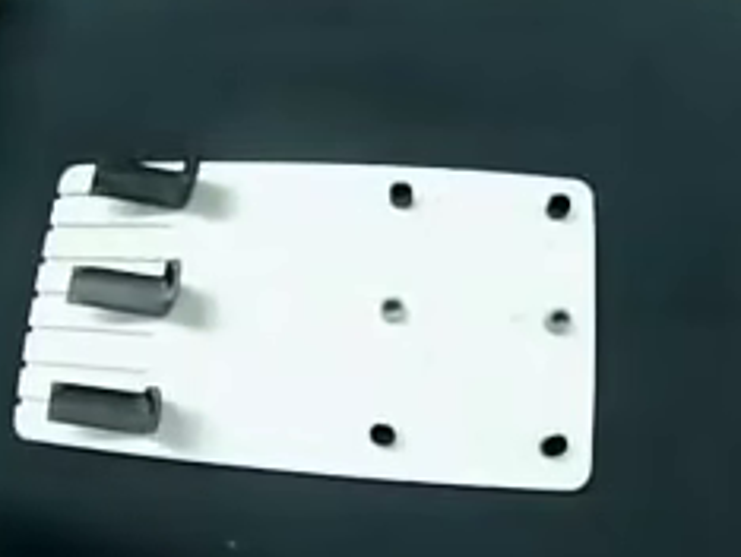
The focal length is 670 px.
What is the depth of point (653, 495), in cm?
30.6
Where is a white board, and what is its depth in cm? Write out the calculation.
Position in the image: (349, 333)
Opposite edges: (301, 468), (321, 165)
Apparent size = sqrt((321 - 301)^2 + (468 - 165)^2) = 304 px
True size ≈ 15.7 cm
Distance = focal length * true size / apparent size = 670 * 15.7 / 304 = 34.6 cm
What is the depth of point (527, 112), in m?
0.35
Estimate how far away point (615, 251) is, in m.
0.33
